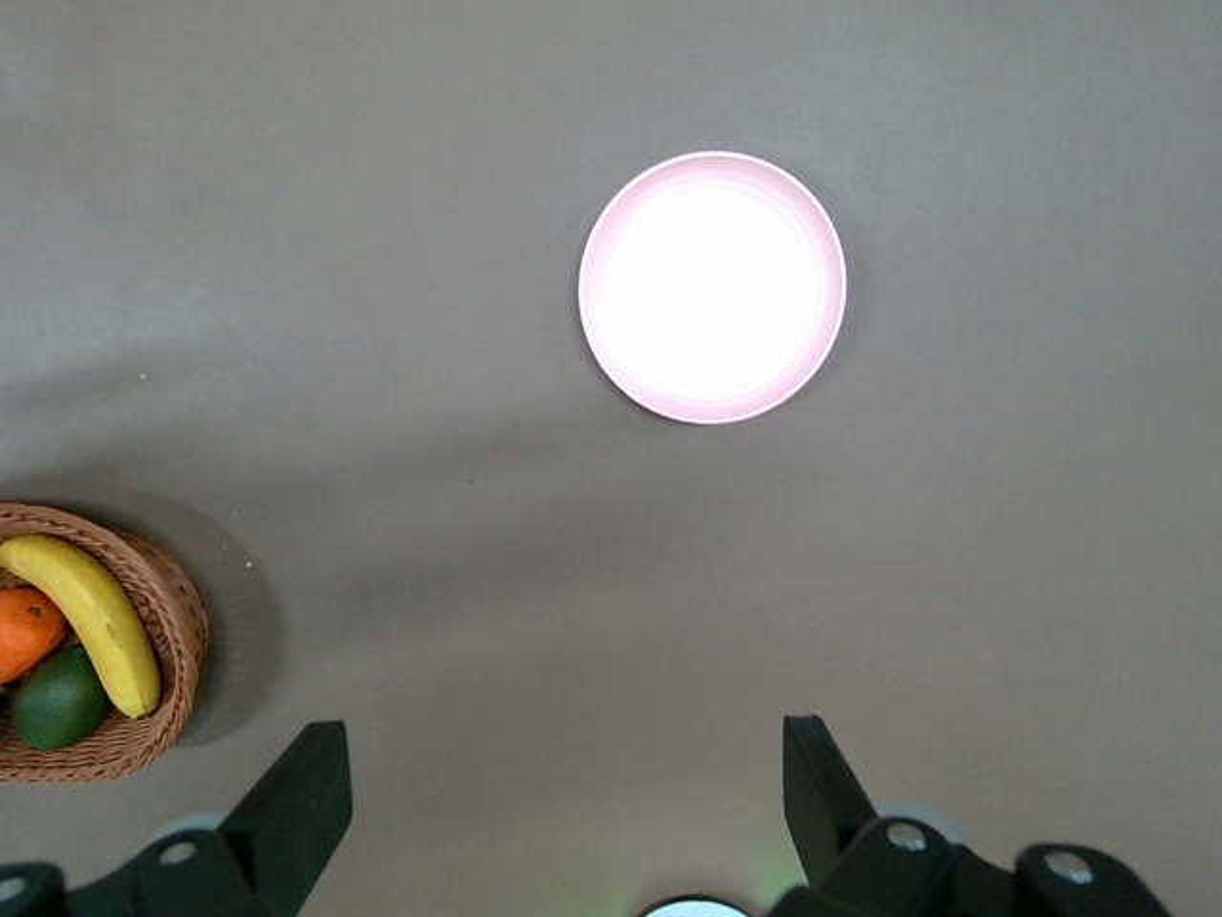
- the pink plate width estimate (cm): 19.8
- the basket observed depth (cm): 57.7
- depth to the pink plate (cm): 56.2
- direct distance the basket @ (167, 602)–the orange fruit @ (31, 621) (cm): 12.8
